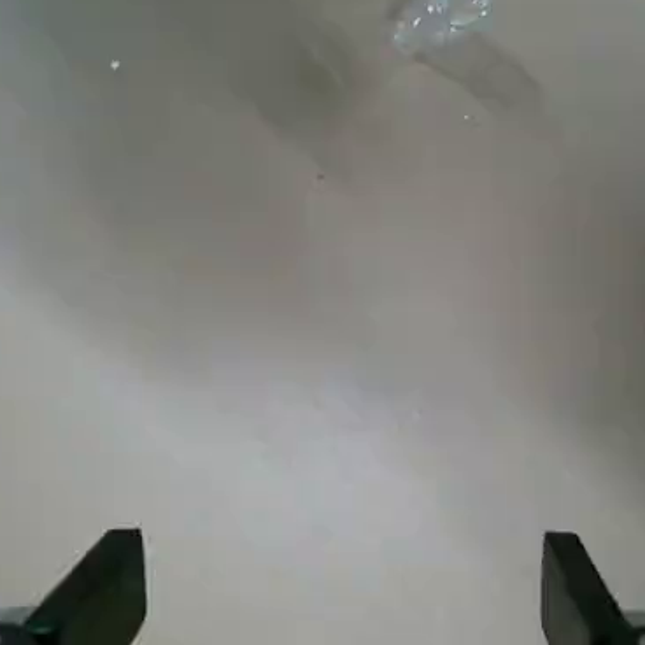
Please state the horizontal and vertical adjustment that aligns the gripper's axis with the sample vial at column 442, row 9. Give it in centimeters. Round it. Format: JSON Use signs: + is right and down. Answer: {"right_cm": 3, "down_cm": -18}
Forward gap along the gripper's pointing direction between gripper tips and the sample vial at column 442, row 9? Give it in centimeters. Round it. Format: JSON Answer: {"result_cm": 21}
